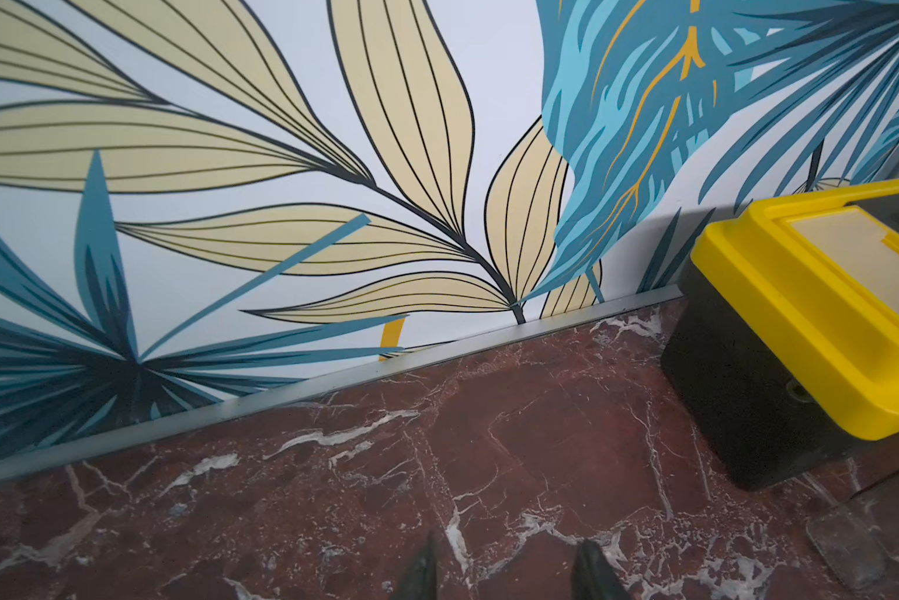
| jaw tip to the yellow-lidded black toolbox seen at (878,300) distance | 0.271 meters |
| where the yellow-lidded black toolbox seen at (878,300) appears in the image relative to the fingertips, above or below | above |
